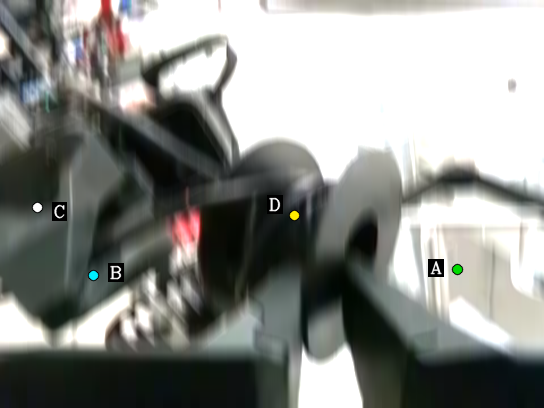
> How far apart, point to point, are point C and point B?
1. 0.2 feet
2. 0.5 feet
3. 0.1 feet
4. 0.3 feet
3. 0.1 feet
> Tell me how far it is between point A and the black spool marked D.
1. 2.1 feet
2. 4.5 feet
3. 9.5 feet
3. 9.5 feet
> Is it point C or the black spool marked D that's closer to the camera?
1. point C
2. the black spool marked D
2. the black spool marked D
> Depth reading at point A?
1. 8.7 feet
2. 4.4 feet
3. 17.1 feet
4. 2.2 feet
1. 8.7 feet
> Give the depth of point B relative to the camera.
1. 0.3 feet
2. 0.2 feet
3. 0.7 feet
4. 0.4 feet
4. 0.4 feet
